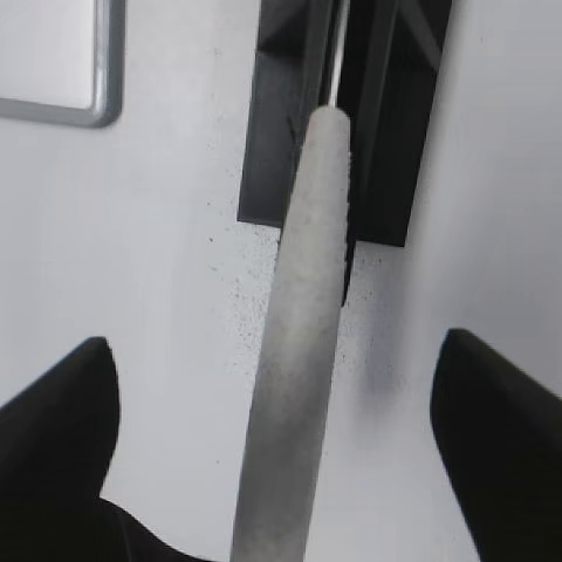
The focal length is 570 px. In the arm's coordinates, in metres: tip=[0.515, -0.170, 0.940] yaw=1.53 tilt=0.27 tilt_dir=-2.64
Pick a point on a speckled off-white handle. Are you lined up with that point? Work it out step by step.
Speckled off-white handle: at (297, 354)
Spot straight below the gripper: (282, 363)
Offset right in the image ≈ 0.003 m
Offset up in the image ≈ 0.002 m
Image right, in the arm's axes = (cos(yaw), sin(yaw)) = (cos(1.53), sin(1.53)) = (0.041, 0.999)
Image up, in the arm's axes = (-sin(yaw), cos(yaw)) = (-0.999, 0.041)
Move = offset right × image right + offset up × image up = 0.003 × (0.041, 0.999) + 0.002 × (-0.999, 0.041) = (-0.002, 0.003) m
Goal = tip + move = (0.515, -0.170) + (-0.002, 0.003) = (0.513, -0.167) m
Length of the move = √((-0.002)² + 0.003²) = 0.004 m
Lined up (within 0.02 m)? 0.004 < 0.02, so yes
